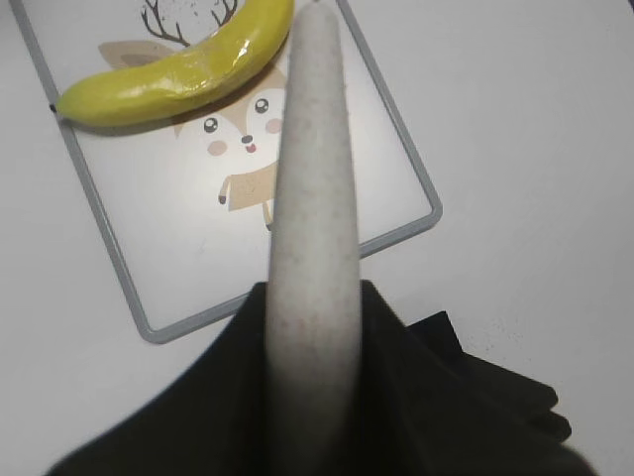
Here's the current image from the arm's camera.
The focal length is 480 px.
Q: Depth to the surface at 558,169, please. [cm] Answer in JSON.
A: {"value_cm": 36.3}
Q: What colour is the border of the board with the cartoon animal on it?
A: The border of the board is grey.
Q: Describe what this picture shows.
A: A banana lies on a board printed with a cartoon deer on a pale surface, with a long whitish object in front of the camera and dark gripper parts at the bottom.
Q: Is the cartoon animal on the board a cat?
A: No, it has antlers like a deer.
